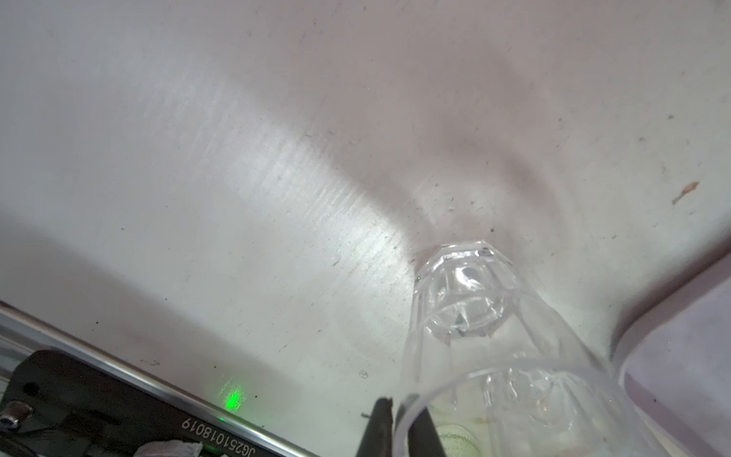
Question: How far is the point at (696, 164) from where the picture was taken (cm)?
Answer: That's 11.2 cm.

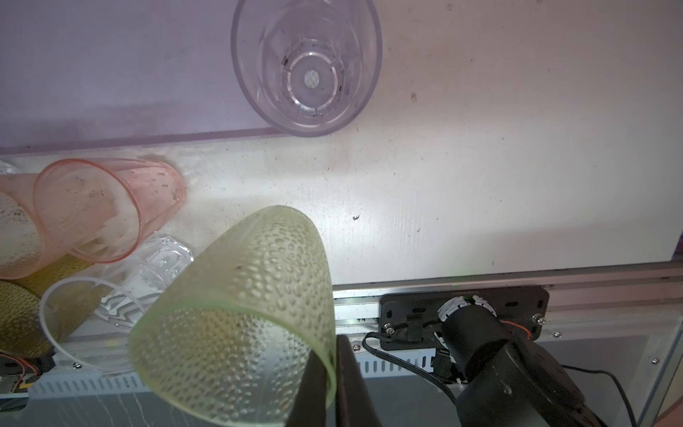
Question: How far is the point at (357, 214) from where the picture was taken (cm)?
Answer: That's 25.6 cm.

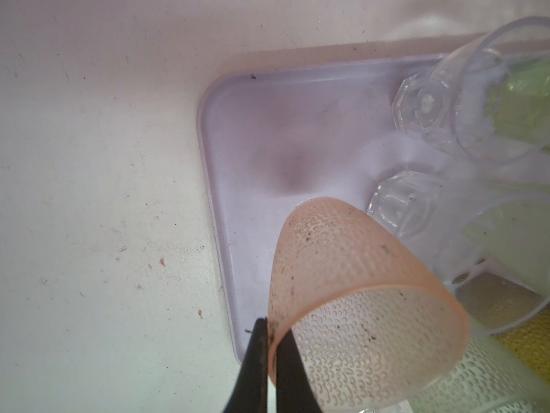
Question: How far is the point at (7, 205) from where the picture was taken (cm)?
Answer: That's 18.0 cm.

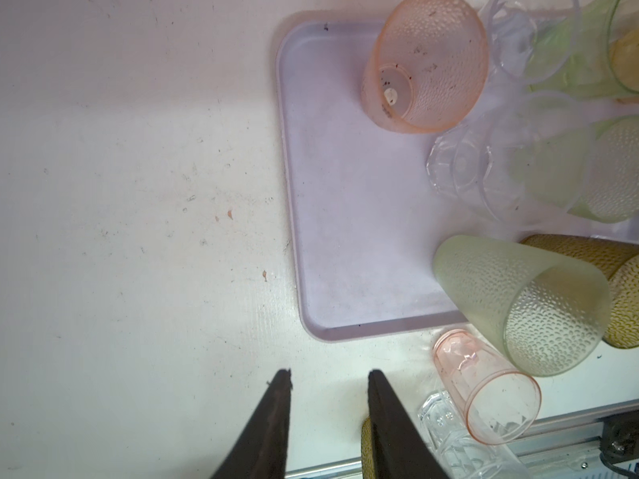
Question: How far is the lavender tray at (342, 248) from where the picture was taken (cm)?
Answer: That's 26.3 cm.

